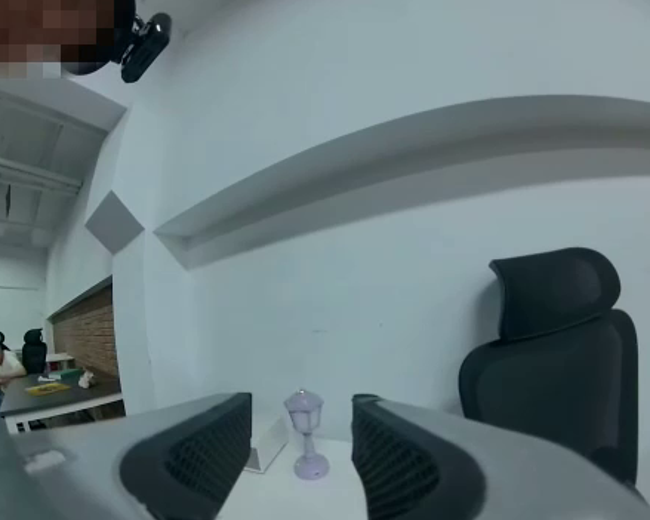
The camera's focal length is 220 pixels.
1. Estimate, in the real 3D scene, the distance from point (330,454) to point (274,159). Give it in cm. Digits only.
76.2
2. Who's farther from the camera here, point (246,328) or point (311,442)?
point (246,328)
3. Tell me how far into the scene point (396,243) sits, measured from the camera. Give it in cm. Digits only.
59.0
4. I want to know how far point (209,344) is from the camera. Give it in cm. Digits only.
77.1
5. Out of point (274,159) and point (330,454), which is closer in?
point (330,454)
